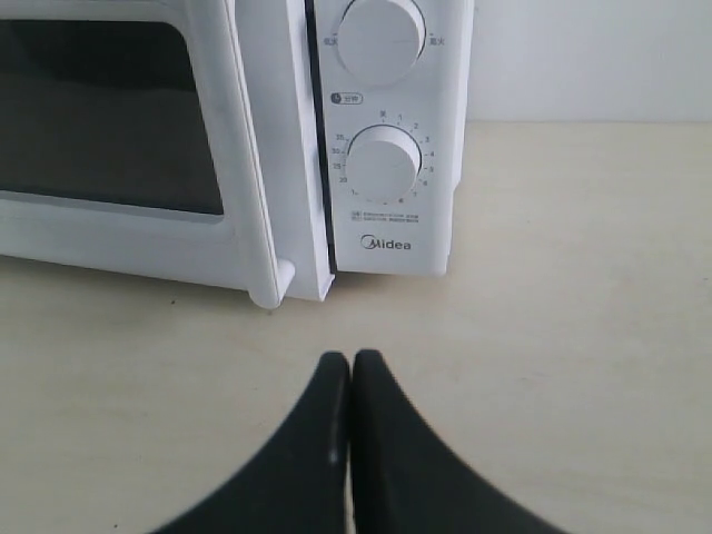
Is the gap between the camera and pixel [284, 364] smaller than 27 cm? Nope.
Can you tell me which is farther away, pixel [564, 124] or pixel [641, 240]? pixel [564, 124]
Distance between pixel [576, 43] and pixel [564, 124] please
Answer in cm. 9.3
Which is farther from the spot the photo was taken from, pixel [576, 43] or pixel [541, 286]? pixel [576, 43]
